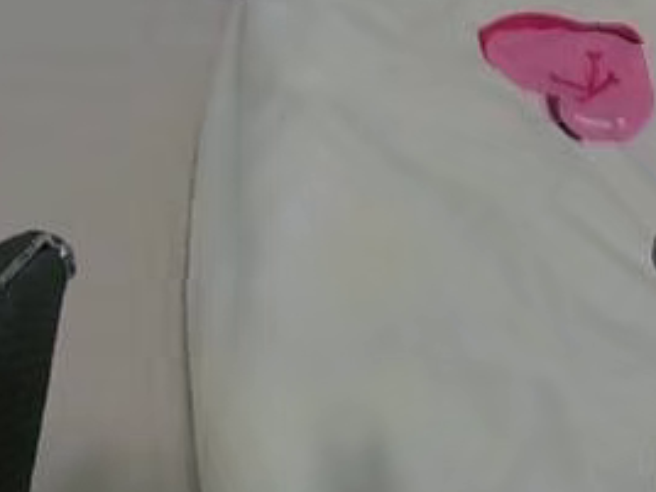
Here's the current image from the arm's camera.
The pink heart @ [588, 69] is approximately 6.2 centimeters in width.
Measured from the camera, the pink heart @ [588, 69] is 38.2 centimeters away.
